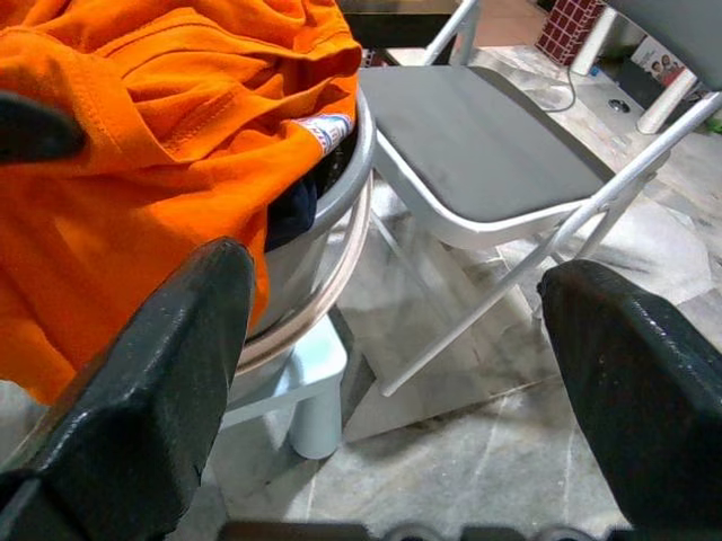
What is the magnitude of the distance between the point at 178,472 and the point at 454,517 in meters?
0.810

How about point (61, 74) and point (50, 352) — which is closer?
point (61, 74)

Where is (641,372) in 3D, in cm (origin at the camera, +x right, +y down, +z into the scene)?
(4.2, 1.6, 6.9)

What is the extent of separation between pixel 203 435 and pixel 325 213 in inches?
8.29

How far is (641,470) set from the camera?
0.228 feet

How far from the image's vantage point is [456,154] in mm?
649

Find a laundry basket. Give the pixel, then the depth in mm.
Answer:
[327, 225], 280 mm

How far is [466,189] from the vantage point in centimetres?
60.0

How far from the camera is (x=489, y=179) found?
0.629 m

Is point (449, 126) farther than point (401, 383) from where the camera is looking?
No

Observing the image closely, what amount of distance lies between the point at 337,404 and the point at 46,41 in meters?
0.581

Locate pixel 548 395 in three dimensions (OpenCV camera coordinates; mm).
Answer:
(377, 261, 927)

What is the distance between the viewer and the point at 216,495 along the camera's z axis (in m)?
0.714

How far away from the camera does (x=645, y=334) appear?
0.069m

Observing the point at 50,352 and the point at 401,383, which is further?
the point at 401,383

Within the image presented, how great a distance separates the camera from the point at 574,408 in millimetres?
89

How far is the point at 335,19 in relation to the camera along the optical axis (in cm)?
33.7

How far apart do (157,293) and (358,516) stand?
2.517ft
